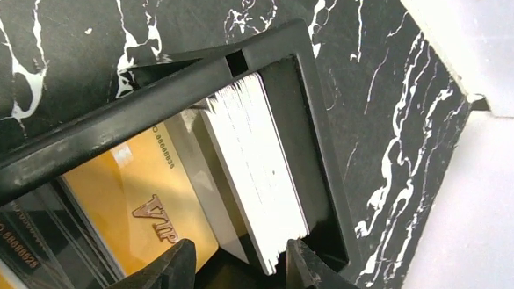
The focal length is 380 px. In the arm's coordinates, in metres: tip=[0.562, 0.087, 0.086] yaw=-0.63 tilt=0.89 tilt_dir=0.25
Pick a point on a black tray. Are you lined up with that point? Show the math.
Black tray: at (149, 93)
Going straight down, the gripper lands at: (180, 220)
Gap right in the picture ≈ -0.038 m
Gap up in the picture ≈ 0.057 m
Picture right, in the arm's axes = (cos(yaw), sin(yaw)) = (cos(-0.63), sin(-0.63)) = (0.808, -0.589)
Picture up, in the arm's axes = (-sin(yaw), cos(yaw)) = (0.589, 0.808)
Move = gap right × picture right + gap up × picture up = -0.038 × (0.808, -0.589) + 0.057 × (0.589, 0.808) = (0.003, 0.068) m
Goal = tip + move = (0.562, 0.087) + (0.003, 0.068) = (0.565, 0.155) m
Distance to move = √(0.003² + 0.068²) = 0.068 m
Lined up (within 0.02 m)? 0.068 ≥ 0.02, so no
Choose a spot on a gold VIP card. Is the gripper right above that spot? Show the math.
Gold VIP card: at (139, 205)
Going straight down, the gripper lands at: (180, 220)
Gap right in the picture ≈ -0.020 m
Gap up in the picture ≈ 0.010 m
Picture right, in the arm's axes = (cos(yaw), sin(yaw)) = (cos(-0.63), sin(-0.63)) = (0.808, -0.589)
Picture up, in the arm's axes = (-sin(yaw), cos(yaw)) = (0.589, 0.808)
Move = gap right × picture right + gap up × picture up = -0.020 × (0.808, -0.589) + 0.010 × (0.589, 0.808) = (-0.010, 0.020) m
Goal = tip + move = (0.562, 0.087) + (-0.010, 0.020) = (0.552, 0.107) m
Distance to move = √((-0.010)² + 0.020²) = 0.022 m
Lined up (within 0.02 m)? 0.022 ≥ 0.02, so no
